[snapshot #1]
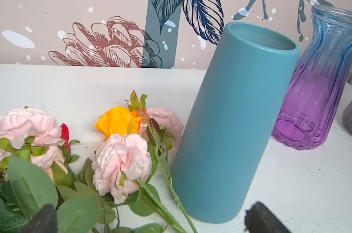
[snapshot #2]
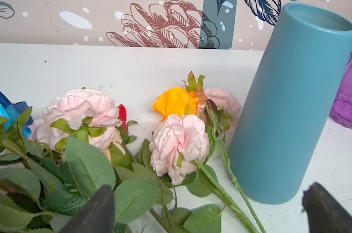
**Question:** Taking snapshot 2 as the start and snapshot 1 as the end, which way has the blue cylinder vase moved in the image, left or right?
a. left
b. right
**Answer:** a

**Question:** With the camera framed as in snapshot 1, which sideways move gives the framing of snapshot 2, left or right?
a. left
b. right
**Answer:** a

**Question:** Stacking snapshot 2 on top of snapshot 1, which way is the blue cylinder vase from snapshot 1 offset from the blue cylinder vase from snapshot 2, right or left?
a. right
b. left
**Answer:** b

